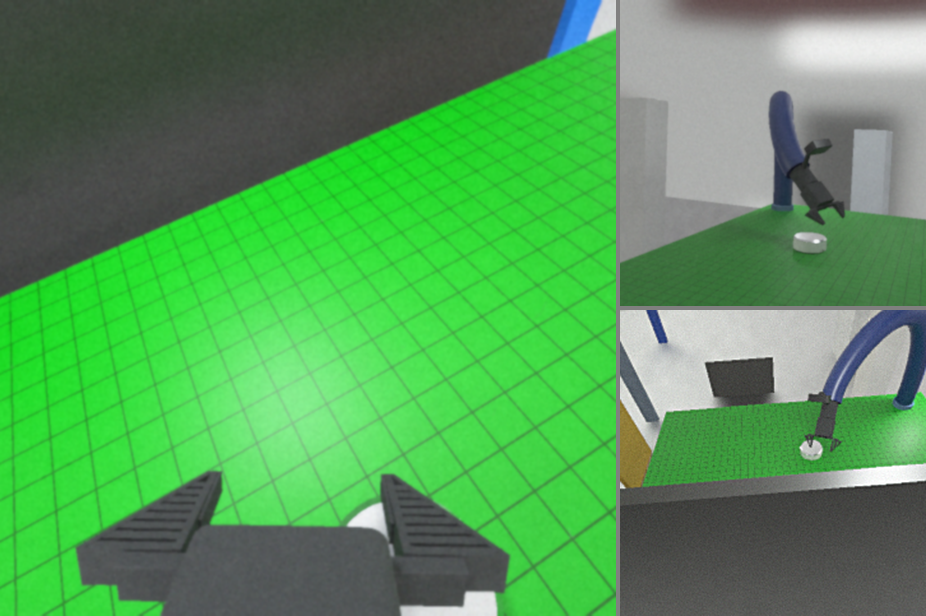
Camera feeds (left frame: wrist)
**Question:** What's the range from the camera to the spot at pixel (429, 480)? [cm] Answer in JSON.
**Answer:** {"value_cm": 22.6}

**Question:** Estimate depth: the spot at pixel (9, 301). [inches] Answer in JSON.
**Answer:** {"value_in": 14.7}

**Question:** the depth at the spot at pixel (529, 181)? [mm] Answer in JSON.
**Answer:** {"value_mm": 350}

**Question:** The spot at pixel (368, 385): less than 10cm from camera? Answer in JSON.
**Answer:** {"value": false}

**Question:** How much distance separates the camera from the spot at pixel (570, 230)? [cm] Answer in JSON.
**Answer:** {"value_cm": 31.1}

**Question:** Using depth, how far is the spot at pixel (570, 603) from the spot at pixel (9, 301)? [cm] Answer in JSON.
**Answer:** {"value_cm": 48.4}

